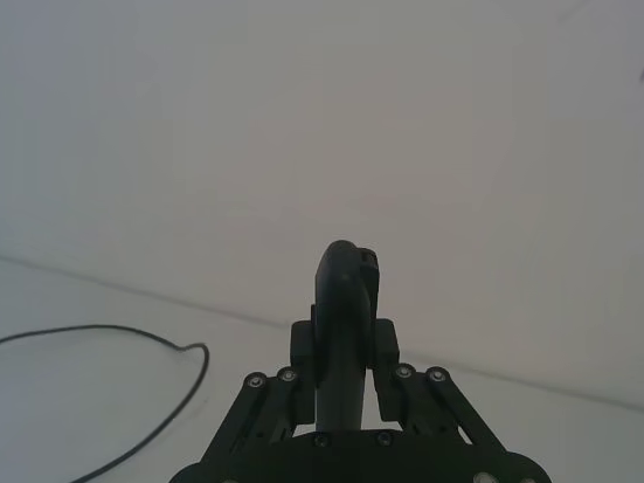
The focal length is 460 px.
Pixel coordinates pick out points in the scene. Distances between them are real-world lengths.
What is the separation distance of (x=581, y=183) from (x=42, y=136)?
699 mm

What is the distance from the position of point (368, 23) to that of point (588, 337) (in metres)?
0.388

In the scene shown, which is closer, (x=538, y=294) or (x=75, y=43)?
(x=538, y=294)

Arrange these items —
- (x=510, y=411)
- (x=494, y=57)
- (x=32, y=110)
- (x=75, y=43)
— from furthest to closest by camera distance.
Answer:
(x=32, y=110) → (x=75, y=43) → (x=510, y=411) → (x=494, y=57)

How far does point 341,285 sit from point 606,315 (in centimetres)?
41.9

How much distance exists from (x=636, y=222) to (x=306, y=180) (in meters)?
0.330

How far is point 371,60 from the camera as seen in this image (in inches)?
17.97

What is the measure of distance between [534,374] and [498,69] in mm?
327

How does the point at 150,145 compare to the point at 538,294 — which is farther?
the point at 150,145

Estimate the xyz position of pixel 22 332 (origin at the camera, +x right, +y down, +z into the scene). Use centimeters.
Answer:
(-37.1, 11.3, 56.5)

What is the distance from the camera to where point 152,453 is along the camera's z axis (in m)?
0.403

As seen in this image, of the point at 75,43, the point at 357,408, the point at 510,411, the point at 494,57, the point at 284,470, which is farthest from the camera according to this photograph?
the point at 75,43

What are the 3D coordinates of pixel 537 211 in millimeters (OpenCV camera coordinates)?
(209, -30, 444)

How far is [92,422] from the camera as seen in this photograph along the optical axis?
433 millimetres

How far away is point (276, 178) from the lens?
54.4 centimetres

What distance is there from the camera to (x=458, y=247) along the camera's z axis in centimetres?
48.8

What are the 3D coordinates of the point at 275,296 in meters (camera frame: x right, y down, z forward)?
(-0.062, 0.073, 0.609)

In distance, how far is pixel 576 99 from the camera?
0.399 meters

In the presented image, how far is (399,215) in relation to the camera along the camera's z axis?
50.1cm

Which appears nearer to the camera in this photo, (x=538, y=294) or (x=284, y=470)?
(x=284, y=470)

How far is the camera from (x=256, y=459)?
4.27 inches

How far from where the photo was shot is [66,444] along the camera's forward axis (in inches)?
16.12
